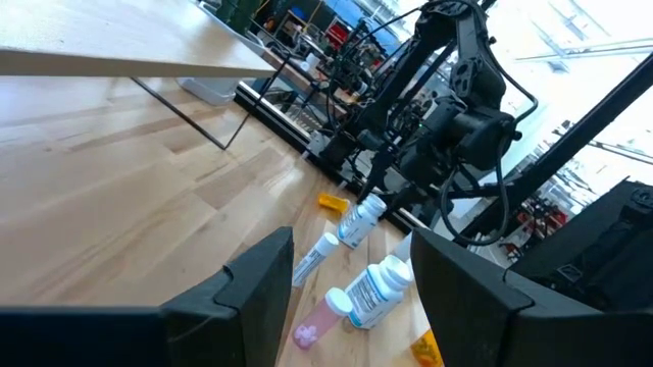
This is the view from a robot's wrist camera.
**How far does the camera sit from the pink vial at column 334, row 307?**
Roughly 28.6 centimeters.

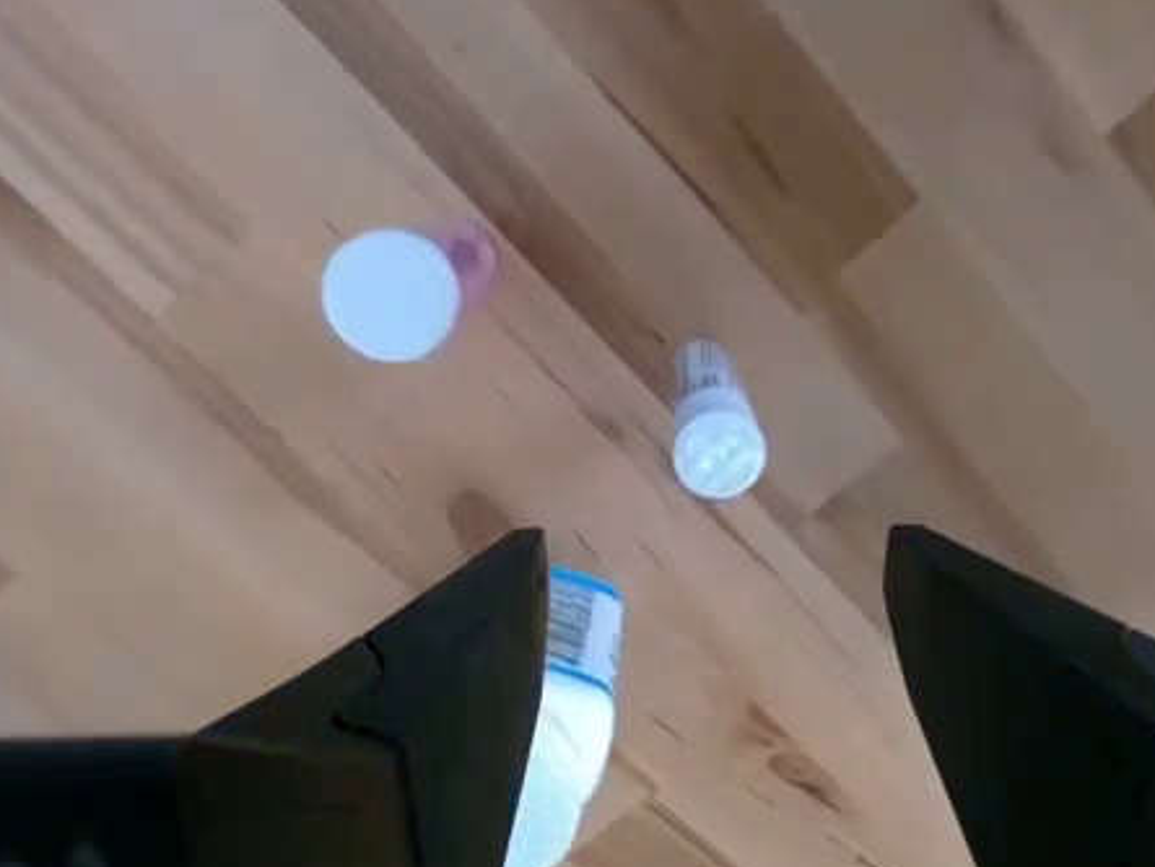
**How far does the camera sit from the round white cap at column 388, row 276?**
Roughly 16.5 centimeters.

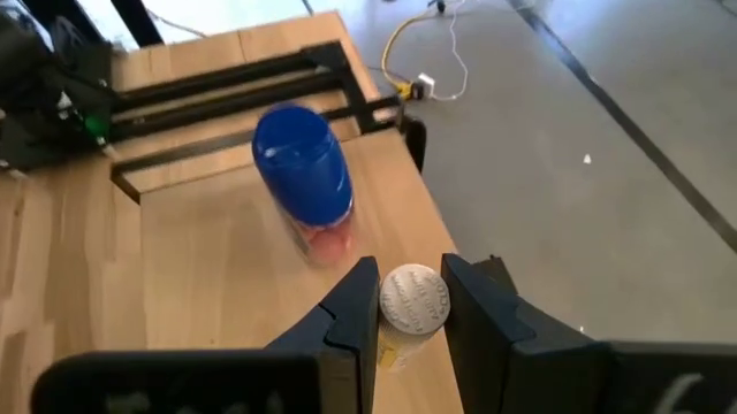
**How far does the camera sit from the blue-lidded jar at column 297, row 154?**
Roughly 16.9 centimeters.

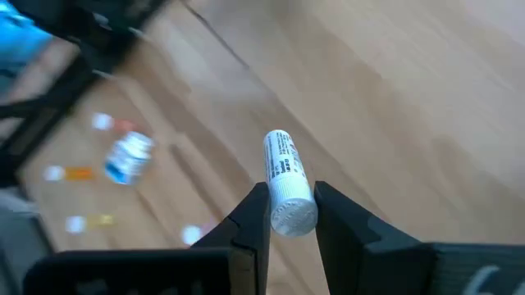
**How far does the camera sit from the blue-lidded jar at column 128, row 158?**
Roughly 43.7 centimeters.

